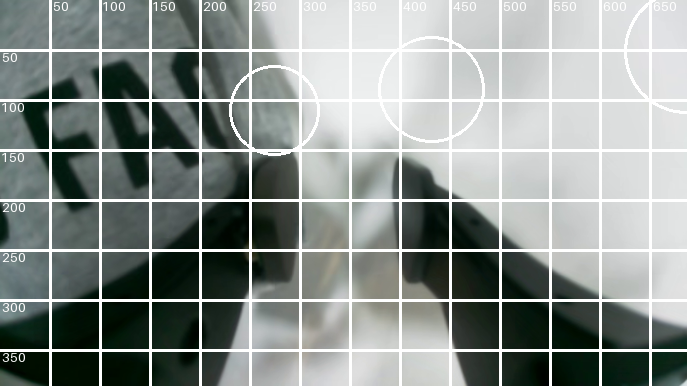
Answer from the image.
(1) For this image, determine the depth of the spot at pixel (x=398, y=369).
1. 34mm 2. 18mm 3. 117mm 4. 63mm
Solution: 3.
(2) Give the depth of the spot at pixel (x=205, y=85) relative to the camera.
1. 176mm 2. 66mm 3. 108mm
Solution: 3.
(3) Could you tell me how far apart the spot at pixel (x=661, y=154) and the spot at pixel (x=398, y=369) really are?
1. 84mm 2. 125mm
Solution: 2.
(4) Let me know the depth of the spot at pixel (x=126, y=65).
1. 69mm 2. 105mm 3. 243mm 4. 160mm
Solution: 2.
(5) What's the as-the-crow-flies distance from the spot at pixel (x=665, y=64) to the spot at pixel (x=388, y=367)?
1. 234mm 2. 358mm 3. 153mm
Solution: 3.
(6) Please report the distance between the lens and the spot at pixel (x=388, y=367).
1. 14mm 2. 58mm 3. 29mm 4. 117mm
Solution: 4.
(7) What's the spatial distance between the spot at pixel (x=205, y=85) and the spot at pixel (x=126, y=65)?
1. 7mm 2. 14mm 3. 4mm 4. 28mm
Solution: 4.
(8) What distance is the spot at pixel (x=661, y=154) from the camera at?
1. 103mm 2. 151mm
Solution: 1.
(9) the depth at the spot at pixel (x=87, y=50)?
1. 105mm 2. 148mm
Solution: 1.
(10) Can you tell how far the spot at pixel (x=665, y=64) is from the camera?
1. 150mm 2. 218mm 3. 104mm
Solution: 3.
